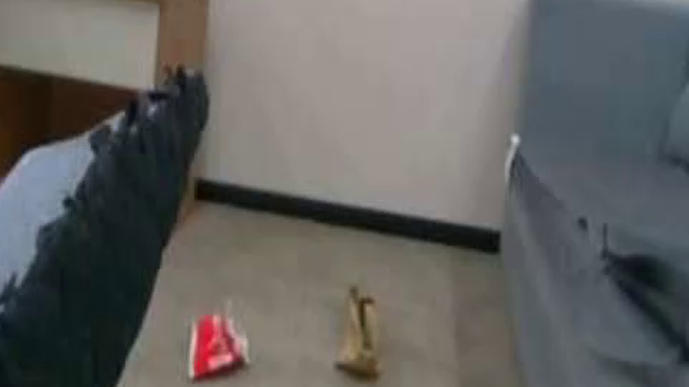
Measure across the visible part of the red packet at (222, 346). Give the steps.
Real size ≈ 10.2 cm
Opposite edges: (189, 346), (246, 346)
Size in pixels = 246 − 189 = 57 px
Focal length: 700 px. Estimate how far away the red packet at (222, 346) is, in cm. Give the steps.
Distance = focal length × real size ÷ size in pixels = 700 × 10.2 ÷ 57 = 125.3 cm
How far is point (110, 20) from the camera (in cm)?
148.2
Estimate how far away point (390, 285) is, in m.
1.653
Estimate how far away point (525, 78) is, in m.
1.814
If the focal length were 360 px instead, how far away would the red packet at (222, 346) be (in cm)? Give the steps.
Distance = focal length × real size ÷ size in pixels = 360 × 10.2 ÷ 57 = 64.4 cm
